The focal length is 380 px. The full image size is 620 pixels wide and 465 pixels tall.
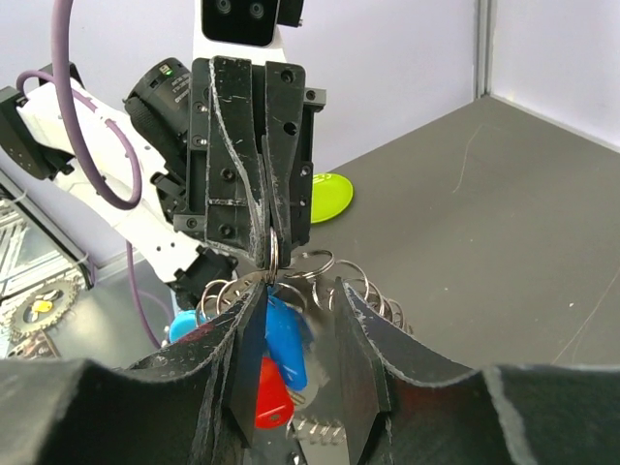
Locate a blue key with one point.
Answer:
(288, 341)

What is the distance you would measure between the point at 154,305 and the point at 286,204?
25.33 inches

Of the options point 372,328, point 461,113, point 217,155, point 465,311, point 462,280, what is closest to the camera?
point 372,328

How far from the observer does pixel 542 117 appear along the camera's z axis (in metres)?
0.794

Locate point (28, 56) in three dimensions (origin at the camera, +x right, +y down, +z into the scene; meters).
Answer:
(-0.437, -0.278, 0.583)

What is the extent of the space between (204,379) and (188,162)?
0.571 feet

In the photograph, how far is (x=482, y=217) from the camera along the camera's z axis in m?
0.649

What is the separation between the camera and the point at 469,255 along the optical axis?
1.978ft

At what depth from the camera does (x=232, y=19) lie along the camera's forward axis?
209mm

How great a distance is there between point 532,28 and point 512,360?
662 millimetres

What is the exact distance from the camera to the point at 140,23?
61.6 cm

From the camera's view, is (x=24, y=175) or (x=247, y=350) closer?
(x=247, y=350)

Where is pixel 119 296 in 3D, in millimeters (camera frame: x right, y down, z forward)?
(-382, 123, 757)

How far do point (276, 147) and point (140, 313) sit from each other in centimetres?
56.4

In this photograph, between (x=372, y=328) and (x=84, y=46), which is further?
(x=84, y=46)

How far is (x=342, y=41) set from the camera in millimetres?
758

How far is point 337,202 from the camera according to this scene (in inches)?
29.96

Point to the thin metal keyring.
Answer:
(273, 254)

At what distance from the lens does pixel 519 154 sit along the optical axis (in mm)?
736

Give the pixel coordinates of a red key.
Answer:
(271, 395)
